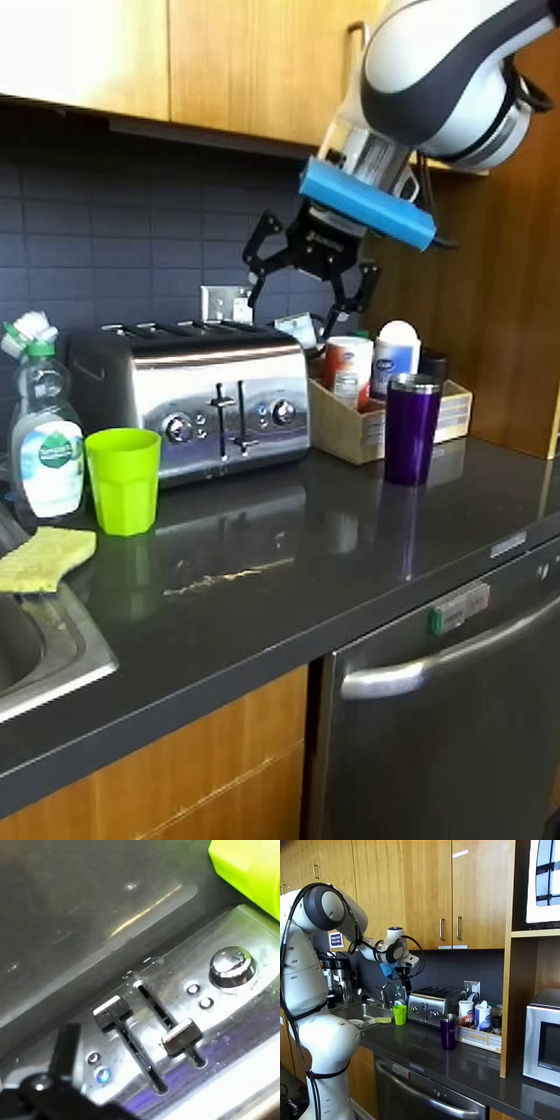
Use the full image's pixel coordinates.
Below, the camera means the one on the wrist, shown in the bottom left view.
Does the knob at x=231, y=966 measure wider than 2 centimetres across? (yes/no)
Yes.
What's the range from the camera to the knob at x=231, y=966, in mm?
About 351 millimetres.
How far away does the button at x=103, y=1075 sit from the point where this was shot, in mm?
About 351 millimetres.
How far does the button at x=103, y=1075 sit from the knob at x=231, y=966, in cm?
About 13.2 centimetres.
